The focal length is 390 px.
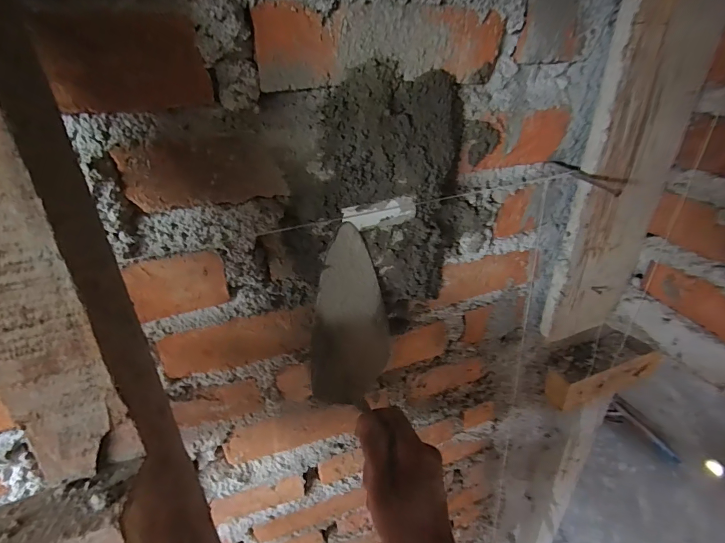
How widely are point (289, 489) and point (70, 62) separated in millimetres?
490

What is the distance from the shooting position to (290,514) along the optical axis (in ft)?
1.730

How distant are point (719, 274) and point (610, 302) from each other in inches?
4.85

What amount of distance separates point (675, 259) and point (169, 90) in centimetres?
52.8

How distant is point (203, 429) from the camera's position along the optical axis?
42.6 cm

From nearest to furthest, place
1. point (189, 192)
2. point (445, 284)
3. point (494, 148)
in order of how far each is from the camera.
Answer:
point (189, 192) < point (494, 148) < point (445, 284)

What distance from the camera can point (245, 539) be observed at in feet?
1.727

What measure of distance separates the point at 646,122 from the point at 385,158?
0.268 metres

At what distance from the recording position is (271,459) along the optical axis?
0.479m

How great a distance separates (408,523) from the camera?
0.314 metres

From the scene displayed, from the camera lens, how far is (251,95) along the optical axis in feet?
0.900

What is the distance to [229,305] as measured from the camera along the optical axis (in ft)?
1.156

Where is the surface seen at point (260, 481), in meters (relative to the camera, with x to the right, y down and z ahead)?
(-0.125, 0.258, 0.476)

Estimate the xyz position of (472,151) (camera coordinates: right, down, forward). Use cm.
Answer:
(10.2, -11.1, 35.8)

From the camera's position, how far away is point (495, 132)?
35.4 cm

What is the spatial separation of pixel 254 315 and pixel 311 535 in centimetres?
40.4

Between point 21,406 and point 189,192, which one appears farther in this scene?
point 189,192

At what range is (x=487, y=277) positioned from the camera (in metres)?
0.448

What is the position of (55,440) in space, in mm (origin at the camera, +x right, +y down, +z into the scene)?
(-147, 81, 186)

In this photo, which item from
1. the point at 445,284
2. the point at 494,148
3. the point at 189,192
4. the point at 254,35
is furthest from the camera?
the point at 445,284

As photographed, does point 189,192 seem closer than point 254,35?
No

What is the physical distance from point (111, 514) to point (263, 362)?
22.5cm

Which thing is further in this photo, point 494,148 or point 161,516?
point 494,148
